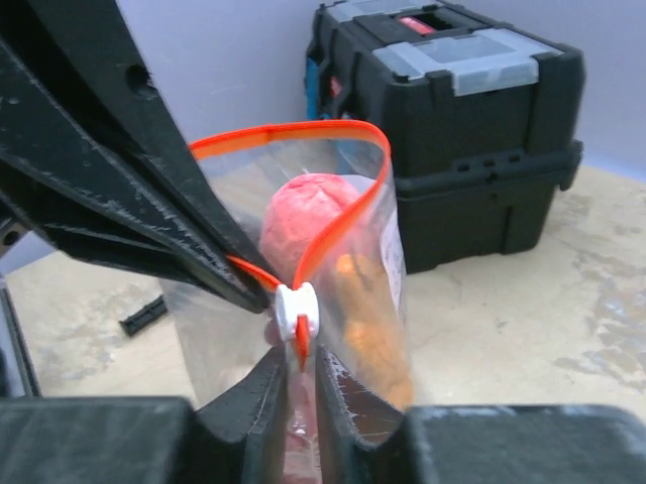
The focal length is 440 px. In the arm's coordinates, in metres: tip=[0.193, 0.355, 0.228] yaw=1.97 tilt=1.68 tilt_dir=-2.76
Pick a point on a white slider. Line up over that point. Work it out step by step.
White slider: pixel (297, 301)
Spot straight below the gripper: (299, 355)
Gap right in the image ≈ 0.002 m
Gap up in the image ≈ 0.001 m
Image right, in the arm's axes = (cos(yaw), sin(yaw)) = (cos(1.97), sin(1.97)) = (-0.389, 0.921)
Image up, in the arm's axes = (-sin(yaw), cos(yaw)) = (-0.921, -0.389)
Move = gap right × image right + gap up × image up = 0.002 × (-0.389, 0.921) + 0.001 × (-0.921, -0.389) = (-0.002, 0.001) m
Target = tip + move = (0.193, 0.355) + (-0.002, 0.001) = (0.191, 0.356) m
Length of the move = √((-0.002)² + 0.001²) = 0.002 m
Already lined up (within 0.02 m)? 0.002 < 0.02, so yes
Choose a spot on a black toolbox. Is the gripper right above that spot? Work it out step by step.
Black toolbox: pixel (466, 86)
Spot straight below the gripper: (299, 355)
Gap right in the image ≈ 0.137 m
Gap up in the image ≈ 0.266 m
Image right, in the arm's axes = (cos(yaw), sin(yaw)) = (cos(1.97), sin(1.97)) = (-0.389, 0.921)
Image up, in the arm's axes = (-sin(yaw), cos(yaw)) = (-0.921, -0.389)
Move = gap right × image right + gap up × image up = 0.137 × (-0.389, 0.921) + 0.266 × (-0.921, -0.389) = (-0.298, 0.023) m
Target = tip + move = (0.193, 0.355) + (-0.298, 0.023) = (-0.105, 0.378) m
Length of the move = √((-0.298)² + 0.023²) = 0.299 m
Lined up (within 0.02 m)? 0.299 ≥ 0.02, so no
